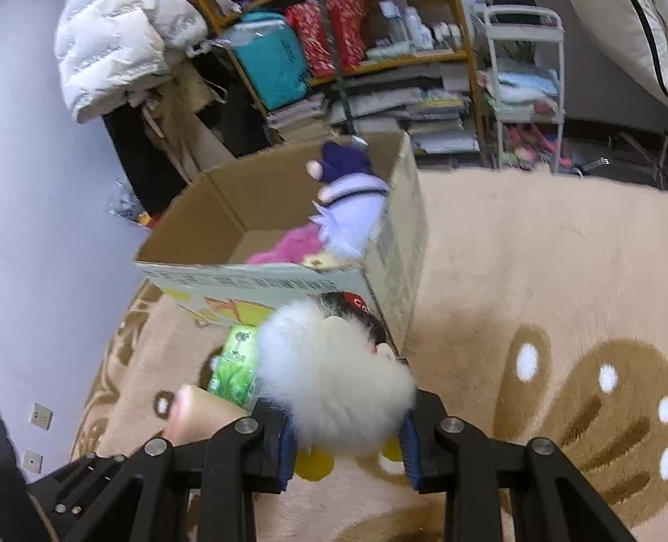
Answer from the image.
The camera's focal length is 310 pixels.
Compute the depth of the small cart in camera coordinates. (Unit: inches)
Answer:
21.8 in
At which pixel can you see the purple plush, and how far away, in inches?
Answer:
(350, 208), 7.7 in
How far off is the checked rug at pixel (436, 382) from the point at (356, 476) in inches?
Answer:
no checked rug in view
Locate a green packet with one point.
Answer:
(236, 367)
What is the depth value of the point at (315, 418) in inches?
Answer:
3.4 in
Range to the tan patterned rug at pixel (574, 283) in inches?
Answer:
8.0 in
